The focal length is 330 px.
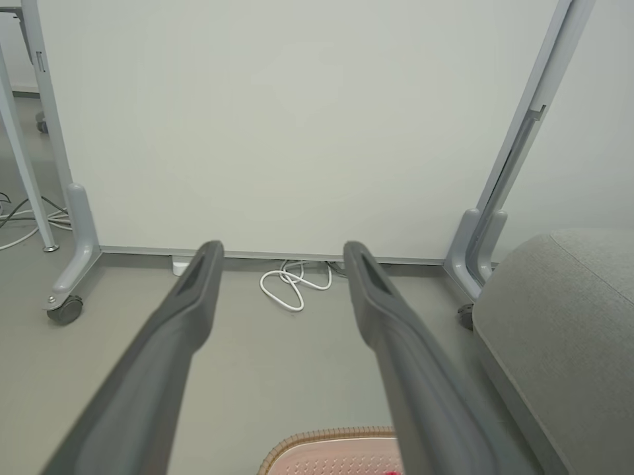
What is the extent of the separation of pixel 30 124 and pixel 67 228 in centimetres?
129.6

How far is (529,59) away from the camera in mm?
665

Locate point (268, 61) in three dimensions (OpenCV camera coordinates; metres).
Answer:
(-0.093, -0.340, 0.604)

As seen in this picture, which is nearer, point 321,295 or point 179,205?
point 179,205

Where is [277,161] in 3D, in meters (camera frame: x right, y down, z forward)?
(-0.088, -0.170, 0.715)

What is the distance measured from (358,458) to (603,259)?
0.44 metres

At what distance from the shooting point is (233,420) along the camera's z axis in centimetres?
55.1

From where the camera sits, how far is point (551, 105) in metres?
0.72

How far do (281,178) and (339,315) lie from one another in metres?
0.36

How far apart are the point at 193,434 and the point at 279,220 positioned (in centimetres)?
47.3

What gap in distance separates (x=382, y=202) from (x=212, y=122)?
0.43m

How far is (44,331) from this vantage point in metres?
0.63

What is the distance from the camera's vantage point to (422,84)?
2.183 feet

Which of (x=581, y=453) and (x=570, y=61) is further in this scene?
(x=570, y=61)

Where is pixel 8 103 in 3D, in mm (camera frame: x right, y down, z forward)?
(-709, -308, 663)

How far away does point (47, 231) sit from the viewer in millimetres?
831

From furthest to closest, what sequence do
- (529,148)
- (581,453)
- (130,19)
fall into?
1. (529,148)
2. (130,19)
3. (581,453)

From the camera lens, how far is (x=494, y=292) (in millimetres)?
614

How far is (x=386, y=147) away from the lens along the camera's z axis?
72.9cm

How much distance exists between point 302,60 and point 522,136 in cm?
53.1

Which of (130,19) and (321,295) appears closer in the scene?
(130,19)

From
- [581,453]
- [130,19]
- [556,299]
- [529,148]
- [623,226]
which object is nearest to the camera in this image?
[581,453]

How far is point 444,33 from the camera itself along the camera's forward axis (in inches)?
24.31
